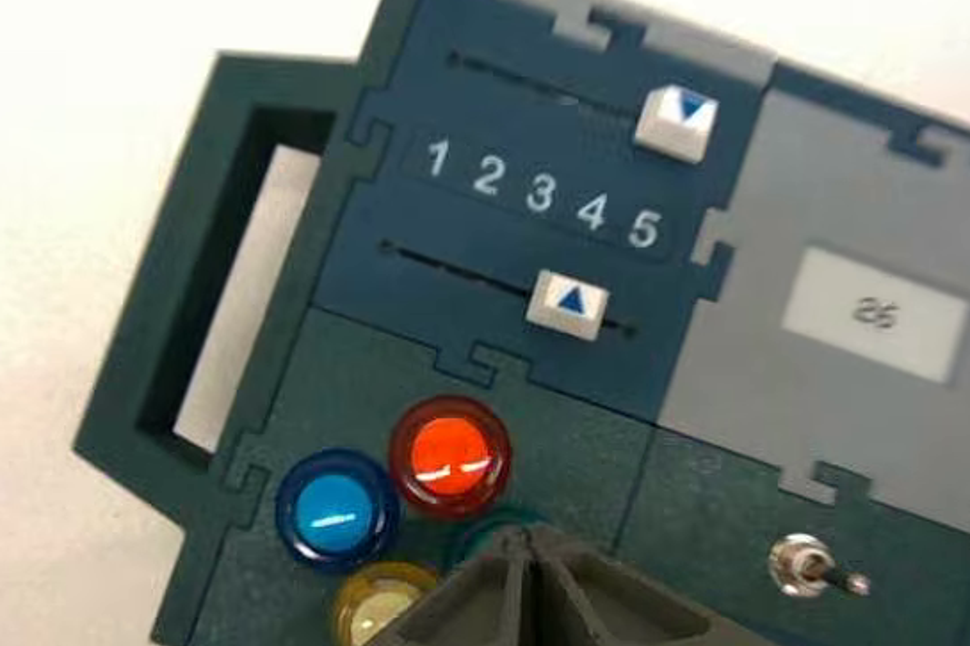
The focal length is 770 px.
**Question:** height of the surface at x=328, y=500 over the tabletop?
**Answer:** 9.5 cm

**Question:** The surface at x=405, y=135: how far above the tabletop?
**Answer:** 8.6 cm

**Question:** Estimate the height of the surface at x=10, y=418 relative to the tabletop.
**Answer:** 0.0 cm

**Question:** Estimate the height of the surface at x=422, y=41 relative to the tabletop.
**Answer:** 8.6 cm

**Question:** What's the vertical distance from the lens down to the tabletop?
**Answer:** 29.4 cm

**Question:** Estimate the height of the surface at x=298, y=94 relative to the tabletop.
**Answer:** 8.6 cm

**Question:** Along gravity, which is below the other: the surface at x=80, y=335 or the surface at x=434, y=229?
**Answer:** the surface at x=80, y=335

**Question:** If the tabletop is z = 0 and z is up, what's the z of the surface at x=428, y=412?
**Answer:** 9.1 cm

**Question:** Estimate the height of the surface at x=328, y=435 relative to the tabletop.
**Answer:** 8.7 cm

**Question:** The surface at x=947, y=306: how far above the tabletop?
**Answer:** 8.5 cm

